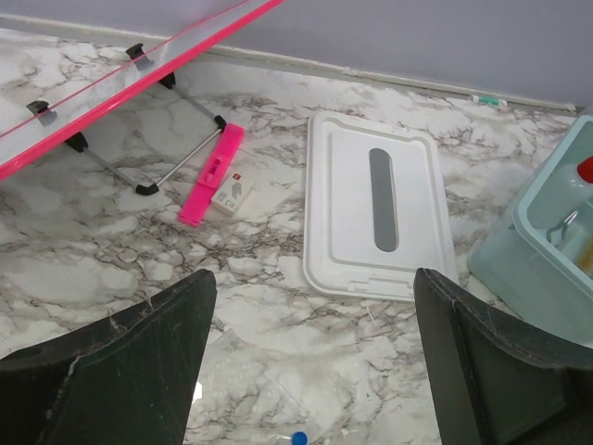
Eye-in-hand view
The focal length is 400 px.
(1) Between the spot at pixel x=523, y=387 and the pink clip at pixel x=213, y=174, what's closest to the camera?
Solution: The spot at pixel x=523, y=387.
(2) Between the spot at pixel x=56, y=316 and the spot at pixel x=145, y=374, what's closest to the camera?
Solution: The spot at pixel x=145, y=374.
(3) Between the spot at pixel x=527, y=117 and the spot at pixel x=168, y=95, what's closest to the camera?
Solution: The spot at pixel x=168, y=95.
